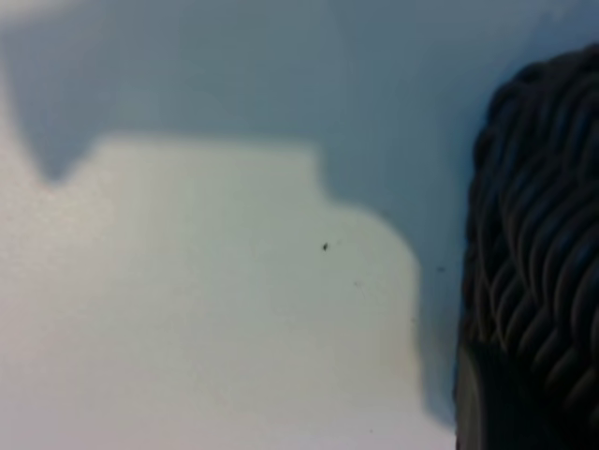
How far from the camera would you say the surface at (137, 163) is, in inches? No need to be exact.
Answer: 5 in.
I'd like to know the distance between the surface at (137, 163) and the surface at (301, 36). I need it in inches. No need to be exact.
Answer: 2 in.
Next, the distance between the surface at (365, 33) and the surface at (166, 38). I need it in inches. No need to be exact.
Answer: 2 in.
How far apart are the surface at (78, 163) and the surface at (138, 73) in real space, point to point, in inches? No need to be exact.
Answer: 1 in.
